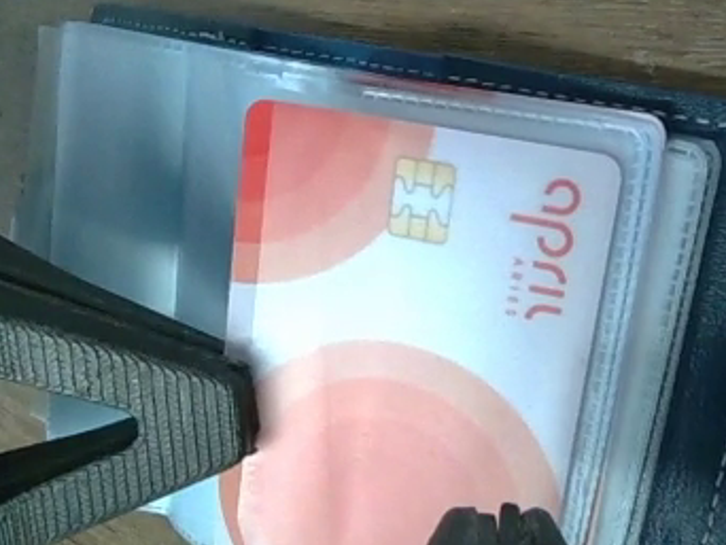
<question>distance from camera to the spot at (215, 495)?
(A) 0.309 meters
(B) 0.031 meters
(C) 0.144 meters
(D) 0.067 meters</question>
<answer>(C)</answer>
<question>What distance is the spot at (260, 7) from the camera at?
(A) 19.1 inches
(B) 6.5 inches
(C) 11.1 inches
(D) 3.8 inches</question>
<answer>(B)</answer>
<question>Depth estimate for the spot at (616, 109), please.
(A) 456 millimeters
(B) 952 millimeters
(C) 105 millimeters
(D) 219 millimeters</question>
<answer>(C)</answer>
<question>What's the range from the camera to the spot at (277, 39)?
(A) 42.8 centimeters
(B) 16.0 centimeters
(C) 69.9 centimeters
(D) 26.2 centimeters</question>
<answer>(B)</answer>
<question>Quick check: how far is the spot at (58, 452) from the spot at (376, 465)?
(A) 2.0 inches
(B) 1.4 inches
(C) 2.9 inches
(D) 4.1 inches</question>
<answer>(A)</answer>
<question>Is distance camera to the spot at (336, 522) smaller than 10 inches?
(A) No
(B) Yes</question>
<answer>(B)</answer>
